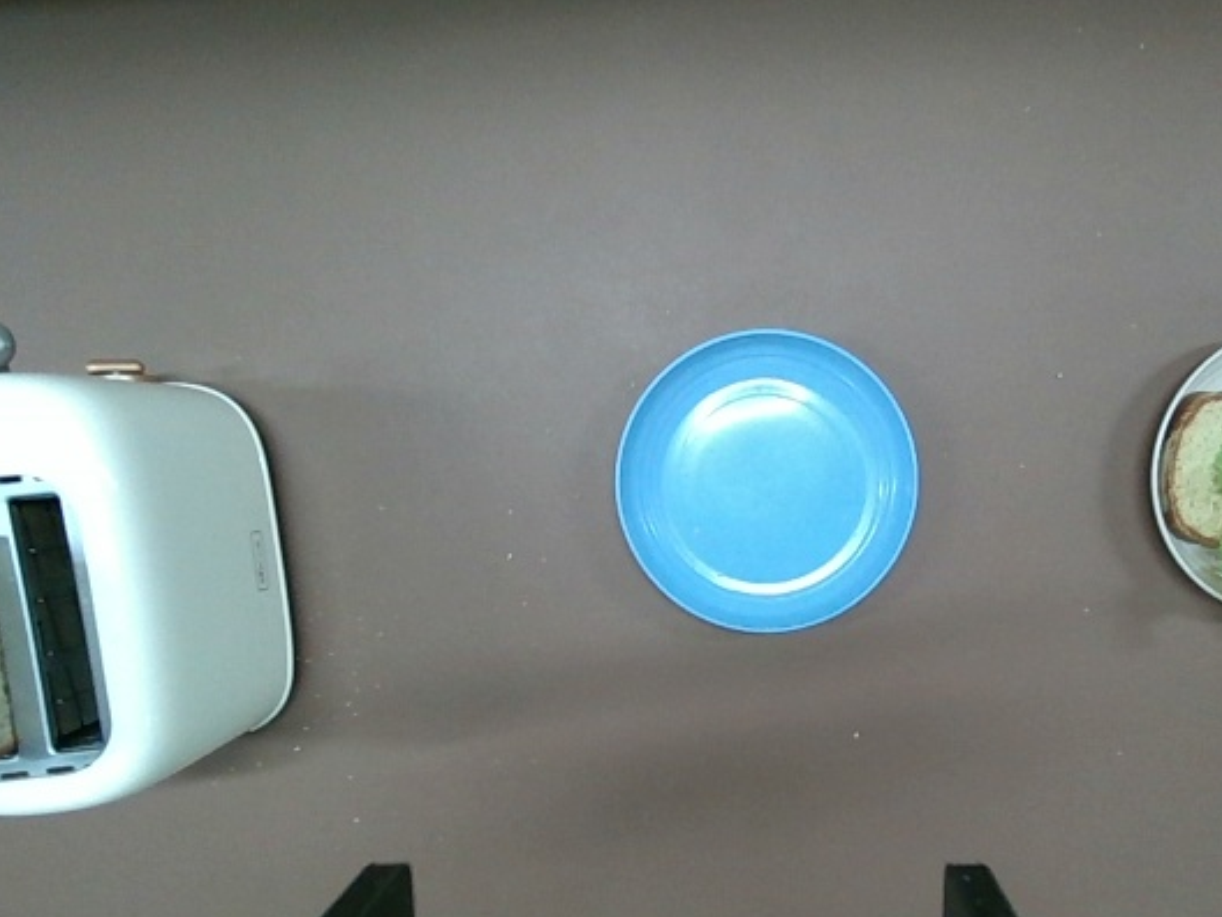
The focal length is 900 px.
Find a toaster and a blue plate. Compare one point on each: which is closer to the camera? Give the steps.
Toaster: at (142, 637), depth ≈ 44.7 cm
Blue plate: at (764, 452), depth ≈ 60.1 cm
Depths: 44.7 < 60.1
Closer: toaster
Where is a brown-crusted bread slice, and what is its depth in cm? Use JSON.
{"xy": [1197, 508], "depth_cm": 60.6}
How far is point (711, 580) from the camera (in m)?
0.607
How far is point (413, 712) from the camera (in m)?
0.617
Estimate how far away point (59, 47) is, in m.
0.561
